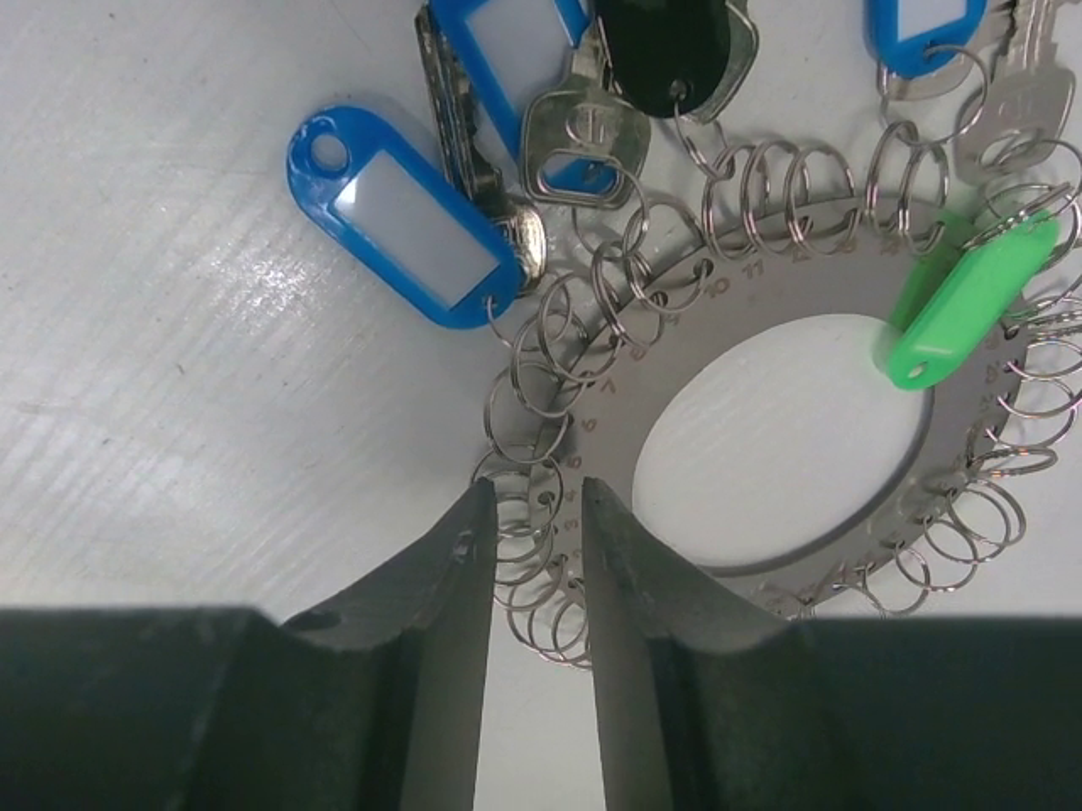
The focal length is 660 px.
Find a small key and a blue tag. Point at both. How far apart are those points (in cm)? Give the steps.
Small key: at (577, 119), depth: about 11.7 cm
Blue tag: at (366, 186), depth: about 11.6 cm
Gap across the image: about 3.9 cm
Depth gap = 11.7 - 11.6 = 0.1 cm
Distance = sqrt(gap across the image^2 + depth gap^2) = sqrt(3.9^2 + 0.1^2) = 3.9 cm
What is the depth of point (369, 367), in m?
0.14
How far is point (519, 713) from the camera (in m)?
0.22
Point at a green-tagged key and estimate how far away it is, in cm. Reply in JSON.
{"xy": [993, 271], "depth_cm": 14.6}
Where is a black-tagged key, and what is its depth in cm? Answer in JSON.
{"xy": [666, 43], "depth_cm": 11.1}
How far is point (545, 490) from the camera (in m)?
0.16
